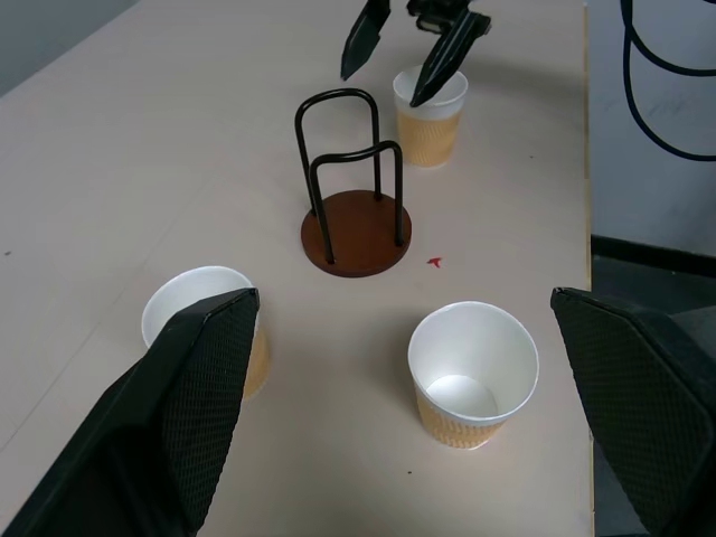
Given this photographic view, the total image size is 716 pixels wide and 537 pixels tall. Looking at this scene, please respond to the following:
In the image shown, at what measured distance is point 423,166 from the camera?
0.46 m

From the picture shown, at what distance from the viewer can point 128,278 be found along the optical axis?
1.333ft

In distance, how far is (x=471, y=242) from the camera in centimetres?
39.4

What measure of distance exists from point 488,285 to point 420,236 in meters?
0.08

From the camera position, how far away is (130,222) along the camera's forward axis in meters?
0.45

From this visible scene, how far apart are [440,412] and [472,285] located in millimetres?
141

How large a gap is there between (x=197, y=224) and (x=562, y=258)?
343 millimetres

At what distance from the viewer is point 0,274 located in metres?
0.42

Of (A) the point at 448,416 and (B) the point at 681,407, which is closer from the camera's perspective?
(B) the point at 681,407

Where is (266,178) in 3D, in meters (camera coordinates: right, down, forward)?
(-0.097, -0.098, 0.469)

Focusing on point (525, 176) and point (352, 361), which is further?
point (525, 176)

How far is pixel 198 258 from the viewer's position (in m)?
0.41

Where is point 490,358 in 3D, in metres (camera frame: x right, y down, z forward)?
(0.089, 0.060, 0.298)

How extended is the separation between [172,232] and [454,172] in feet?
0.94

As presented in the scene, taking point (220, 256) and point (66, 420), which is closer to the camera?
point (66, 420)

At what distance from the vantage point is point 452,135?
0.43m

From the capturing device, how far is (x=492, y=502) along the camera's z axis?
276 mm
